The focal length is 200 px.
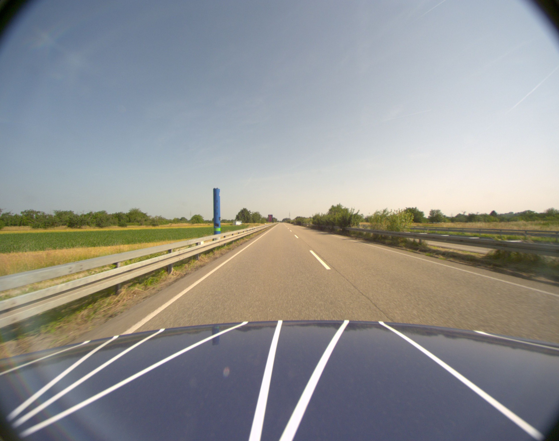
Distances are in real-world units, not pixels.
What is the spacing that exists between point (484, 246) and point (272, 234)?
63.6ft

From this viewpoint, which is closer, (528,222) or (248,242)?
(248,242)

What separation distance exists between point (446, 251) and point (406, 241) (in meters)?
1.80

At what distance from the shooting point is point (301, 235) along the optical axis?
21.0 m

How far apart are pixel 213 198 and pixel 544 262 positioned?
14646 mm

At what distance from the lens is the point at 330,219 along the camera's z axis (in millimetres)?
28479

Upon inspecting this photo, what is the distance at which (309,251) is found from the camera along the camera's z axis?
1044 centimetres

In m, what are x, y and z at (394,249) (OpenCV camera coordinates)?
(6.32, 1.47, 10.90)

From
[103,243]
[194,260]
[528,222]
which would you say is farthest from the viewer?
[528,222]

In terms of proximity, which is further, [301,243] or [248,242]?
[248,242]

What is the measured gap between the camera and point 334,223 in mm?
26037

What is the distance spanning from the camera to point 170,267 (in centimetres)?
561

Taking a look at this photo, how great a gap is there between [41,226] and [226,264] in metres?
109

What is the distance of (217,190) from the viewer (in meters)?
13.5

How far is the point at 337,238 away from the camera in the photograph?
667 inches

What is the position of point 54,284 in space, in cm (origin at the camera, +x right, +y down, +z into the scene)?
(-347, 95, 301)

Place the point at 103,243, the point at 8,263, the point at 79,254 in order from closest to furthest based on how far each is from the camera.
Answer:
the point at 8,263, the point at 79,254, the point at 103,243

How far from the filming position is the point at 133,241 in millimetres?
28363

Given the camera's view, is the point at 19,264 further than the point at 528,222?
No

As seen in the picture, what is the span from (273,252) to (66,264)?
11.5 meters

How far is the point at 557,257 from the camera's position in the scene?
4.93 meters

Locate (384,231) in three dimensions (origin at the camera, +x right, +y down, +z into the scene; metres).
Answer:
(7.21, 0.61, 13.65)

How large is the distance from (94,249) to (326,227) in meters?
28.1
